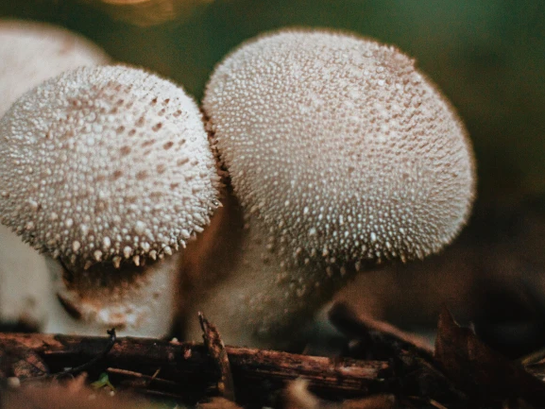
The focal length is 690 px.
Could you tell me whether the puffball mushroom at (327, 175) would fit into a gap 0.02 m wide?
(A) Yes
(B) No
B
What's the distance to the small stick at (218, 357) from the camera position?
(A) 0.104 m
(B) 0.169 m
A
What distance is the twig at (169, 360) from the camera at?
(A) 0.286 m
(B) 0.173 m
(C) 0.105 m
C
